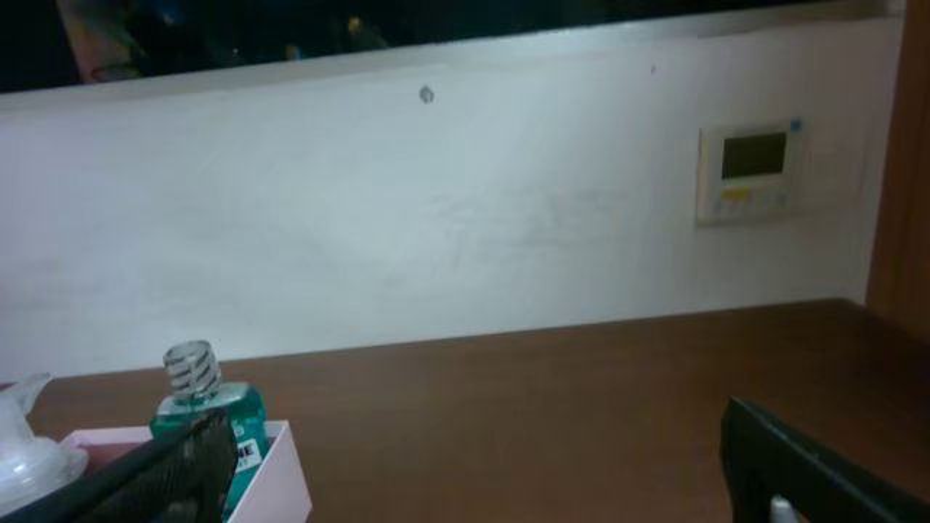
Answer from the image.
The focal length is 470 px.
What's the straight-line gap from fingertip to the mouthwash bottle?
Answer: 12.5 inches
